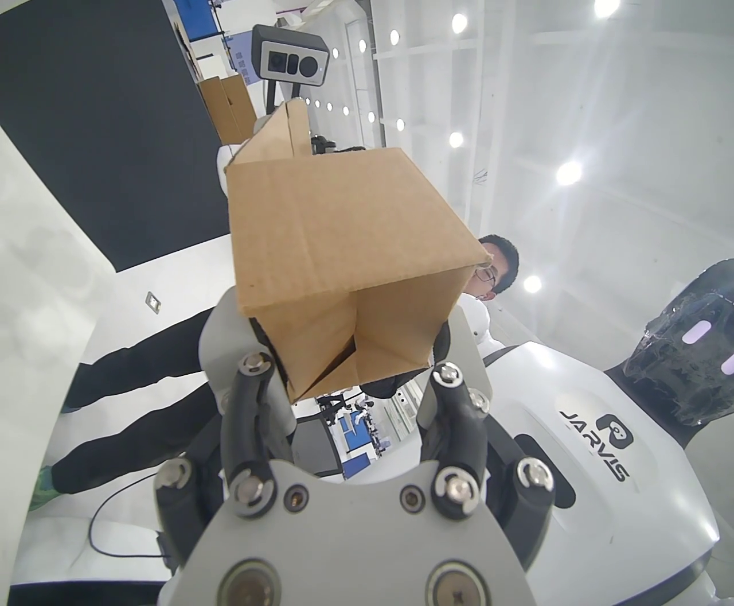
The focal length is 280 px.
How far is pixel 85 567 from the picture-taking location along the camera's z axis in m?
0.487

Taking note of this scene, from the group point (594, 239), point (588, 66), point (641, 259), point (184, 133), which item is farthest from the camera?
point (594, 239)

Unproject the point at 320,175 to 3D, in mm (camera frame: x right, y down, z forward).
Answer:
(-14, -50, 104)

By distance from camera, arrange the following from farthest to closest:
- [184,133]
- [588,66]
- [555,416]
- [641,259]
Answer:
[641,259] → [588,66] → [184,133] → [555,416]

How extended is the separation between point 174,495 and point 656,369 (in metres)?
0.505

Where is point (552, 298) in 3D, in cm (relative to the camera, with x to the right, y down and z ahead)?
(291.2, -11.6, 401.8)

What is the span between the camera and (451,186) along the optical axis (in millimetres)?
4877

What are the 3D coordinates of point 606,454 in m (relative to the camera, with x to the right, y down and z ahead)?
(0.222, 0.132, 0.228)

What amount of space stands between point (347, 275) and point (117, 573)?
93.7 centimetres

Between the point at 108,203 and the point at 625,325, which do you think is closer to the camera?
the point at 108,203

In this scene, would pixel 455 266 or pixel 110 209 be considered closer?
pixel 455 266

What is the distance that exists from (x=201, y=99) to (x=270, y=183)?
937mm

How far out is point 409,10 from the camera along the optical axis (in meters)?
3.803

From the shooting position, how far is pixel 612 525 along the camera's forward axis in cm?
20.3

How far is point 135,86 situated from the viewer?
66.3 centimetres

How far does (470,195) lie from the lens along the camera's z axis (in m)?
4.511

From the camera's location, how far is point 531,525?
0.197 feet

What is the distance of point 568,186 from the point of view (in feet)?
10.316

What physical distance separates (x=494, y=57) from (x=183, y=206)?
4.249 meters

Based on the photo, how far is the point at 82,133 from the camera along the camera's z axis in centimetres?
67.5

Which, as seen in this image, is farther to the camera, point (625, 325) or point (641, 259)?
point (625, 325)

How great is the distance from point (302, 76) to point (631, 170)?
3.832 meters

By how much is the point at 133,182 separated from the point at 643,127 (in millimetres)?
3934
